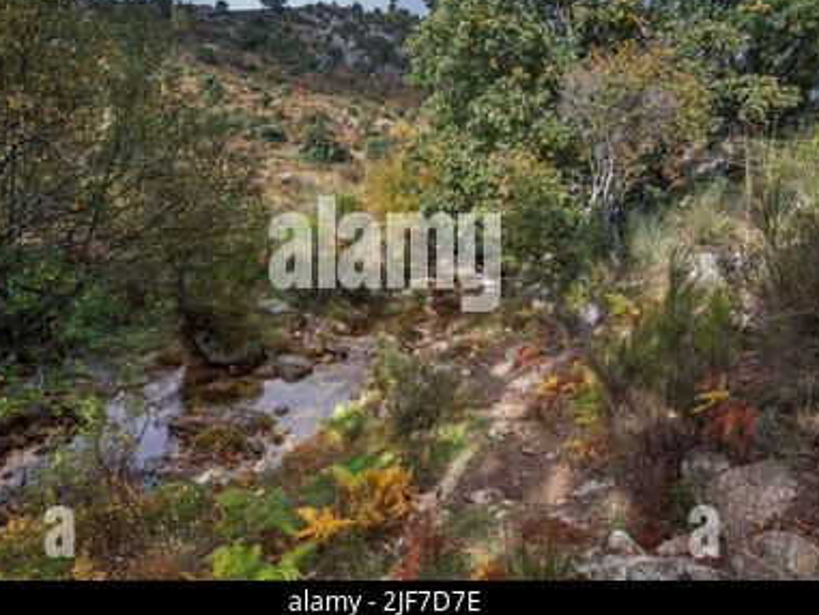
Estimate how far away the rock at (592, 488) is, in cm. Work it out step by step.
Edges: (572, 493), (612, 482)
Actual span ≈ 28.2 cm
Span in the image = √((612 - 572)² + (493 - 482)²) = 41 px
Focal length ≈ 530 px
Depth = focal length × actual span / span in the image = 530 × 28.2 / 41 = 364.5 cm
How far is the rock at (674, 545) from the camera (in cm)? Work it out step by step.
Edges: (657, 548), (688, 546)
Actual span ≈ 16.5 cm
Span in the image = √((688 - 657)² + (548 - 546)²) = 31 px
Depth = focal length × actual span / span in the image = 530 × 16.5 / 31 = 282.1 cm
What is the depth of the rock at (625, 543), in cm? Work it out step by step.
Edges: (607, 540), (644, 552)
Actual span ≈ 21.1 cm
Span in the image = √((644 - 607)² + (552 - 540)²) = 39 px
Depth = focal length × actual span / span in the image = 530 × 21.1 / 39 = 286.7 cm
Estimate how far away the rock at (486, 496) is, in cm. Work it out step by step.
Edges: (469, 496), (503, 496)
Actual span ≈ 24.9 cm
Span in the image = 503 - 469 = 34 px
Depth = focal length × actual span / span in the image = 530 × 24.9 / 34 = 388.1 cm
